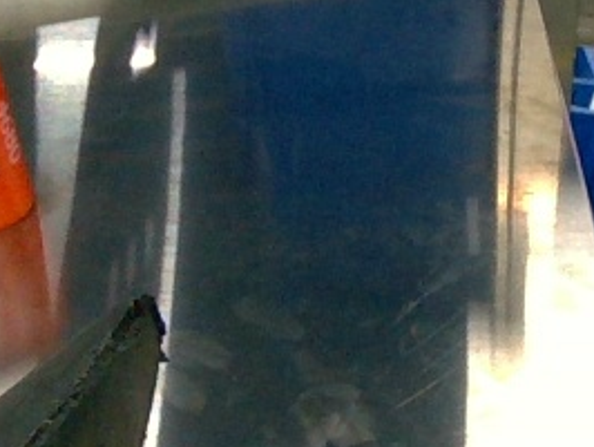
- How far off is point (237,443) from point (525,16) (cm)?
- 43.4 centimeters
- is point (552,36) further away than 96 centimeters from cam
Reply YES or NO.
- NO
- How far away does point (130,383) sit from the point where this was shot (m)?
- 0.097 meters
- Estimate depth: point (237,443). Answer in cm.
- 36.1 centimeters
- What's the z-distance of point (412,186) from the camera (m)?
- 0.492 meters
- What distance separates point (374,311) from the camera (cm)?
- 41.4 centimeters
